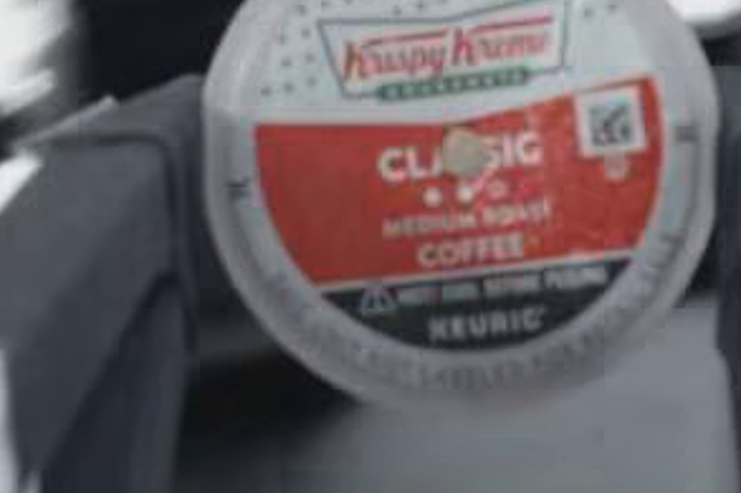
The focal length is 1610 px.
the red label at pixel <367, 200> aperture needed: 0.011 metres
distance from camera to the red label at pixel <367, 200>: 0.116 metres
